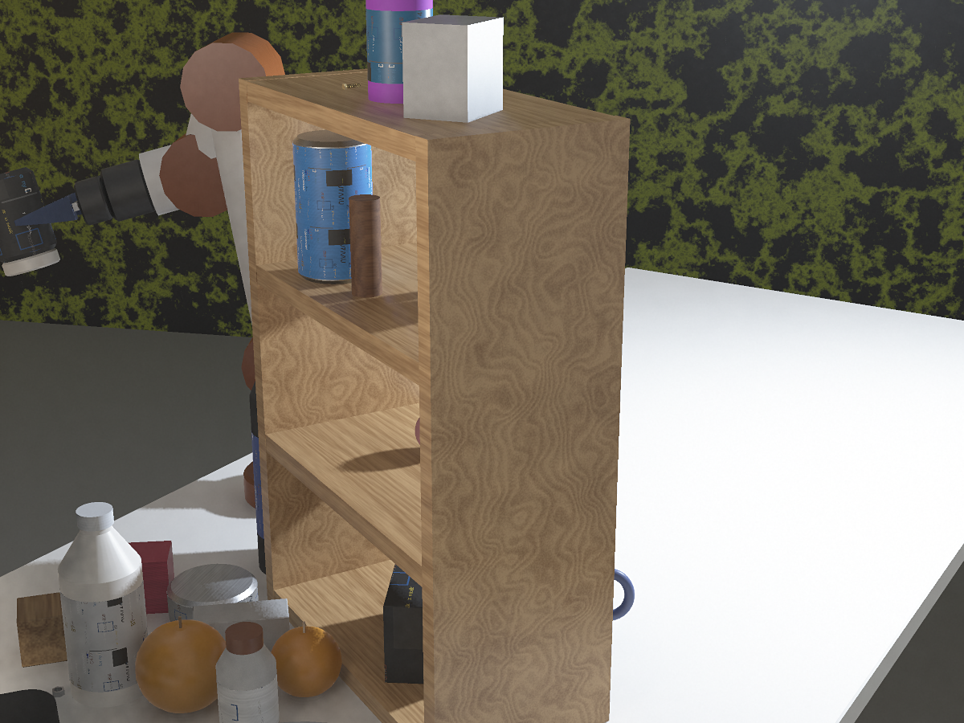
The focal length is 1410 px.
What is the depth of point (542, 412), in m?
1.060
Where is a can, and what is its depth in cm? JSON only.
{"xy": [326, 202], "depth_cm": 117.8}
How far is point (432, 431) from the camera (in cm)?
101.4
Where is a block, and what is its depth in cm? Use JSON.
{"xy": [452, 67], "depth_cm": 100.3}
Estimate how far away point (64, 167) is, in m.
4.832
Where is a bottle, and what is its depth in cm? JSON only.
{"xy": [247, 677], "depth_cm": 112.4}
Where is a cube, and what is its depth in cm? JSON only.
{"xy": [41, 630], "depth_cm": 126.2}
